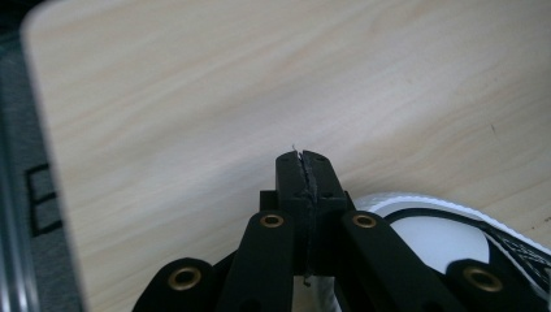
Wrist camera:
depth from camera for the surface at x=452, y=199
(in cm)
15.3 cm
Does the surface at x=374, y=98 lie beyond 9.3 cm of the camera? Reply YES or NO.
YES
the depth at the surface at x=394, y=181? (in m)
0.156 m
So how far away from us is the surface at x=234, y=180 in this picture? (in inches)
6.1 in
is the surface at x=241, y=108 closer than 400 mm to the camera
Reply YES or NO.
YES
